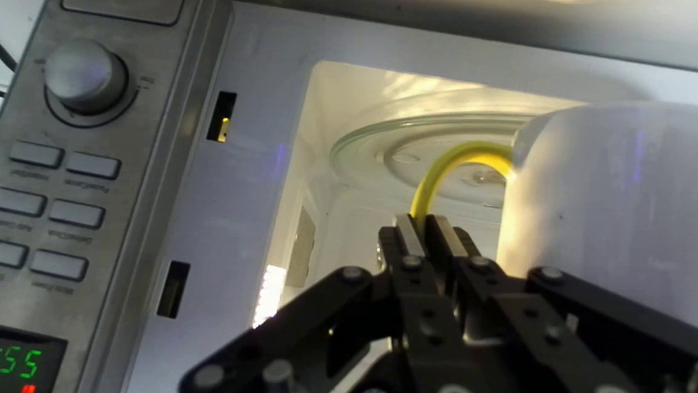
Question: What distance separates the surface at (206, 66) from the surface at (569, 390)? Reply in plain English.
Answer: The vector from the surface at (206, 66) to the surface at (569, 390) has a length of 20.4cm.

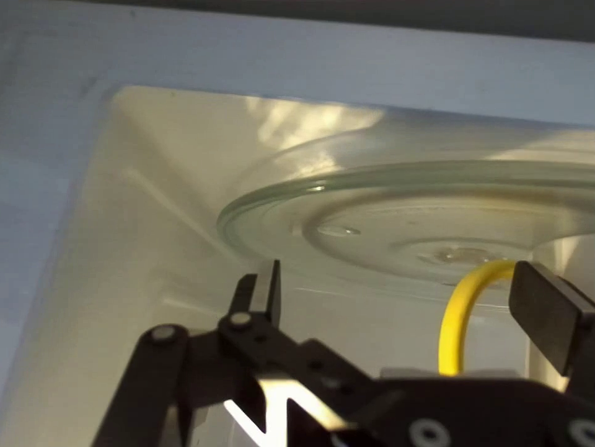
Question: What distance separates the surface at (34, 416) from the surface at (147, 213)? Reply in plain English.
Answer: The vector from the surface at (34, 416) to the surface at (147, 213) has a length of 7.1cm.

